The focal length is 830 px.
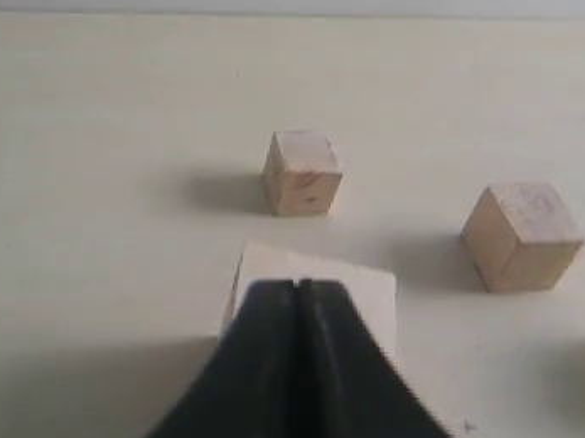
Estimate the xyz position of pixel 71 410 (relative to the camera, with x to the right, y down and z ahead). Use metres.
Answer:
(-0.111, 0.095, 0.434)

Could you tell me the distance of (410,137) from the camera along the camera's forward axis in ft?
2.104

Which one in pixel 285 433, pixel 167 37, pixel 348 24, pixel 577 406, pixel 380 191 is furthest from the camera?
pixel 348 24

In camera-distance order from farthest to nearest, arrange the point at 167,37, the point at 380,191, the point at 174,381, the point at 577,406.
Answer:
1. the point at 167,37
2. the point at 380,191
3. the point at 577,406
4. the point at 174,381

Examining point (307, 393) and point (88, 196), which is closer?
point (307, 393)

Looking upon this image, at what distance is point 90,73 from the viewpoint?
60.7 centimetres

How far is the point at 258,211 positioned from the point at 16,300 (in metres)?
0.163

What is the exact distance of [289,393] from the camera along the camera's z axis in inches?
3.73

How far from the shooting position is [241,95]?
630mm

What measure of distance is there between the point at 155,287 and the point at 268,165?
0.384 ft

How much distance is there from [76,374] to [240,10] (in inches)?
14.42

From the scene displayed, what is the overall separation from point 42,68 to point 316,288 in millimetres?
533

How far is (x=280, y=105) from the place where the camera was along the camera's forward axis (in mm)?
633

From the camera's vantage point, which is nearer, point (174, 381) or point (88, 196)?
point (174, 381)

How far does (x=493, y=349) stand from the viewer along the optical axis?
52.0 cm

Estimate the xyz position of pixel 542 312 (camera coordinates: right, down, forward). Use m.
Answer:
(0.161, 0.060, 0.550)

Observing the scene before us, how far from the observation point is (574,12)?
2.683 ft

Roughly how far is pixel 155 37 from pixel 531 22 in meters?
0.382

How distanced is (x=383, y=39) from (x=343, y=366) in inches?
26.02

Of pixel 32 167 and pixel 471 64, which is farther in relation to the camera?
pixel 471 64

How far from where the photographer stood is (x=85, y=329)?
0.466 metres

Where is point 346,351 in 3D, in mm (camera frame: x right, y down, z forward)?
(6, 15, 96)

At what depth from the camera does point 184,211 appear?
0.538m
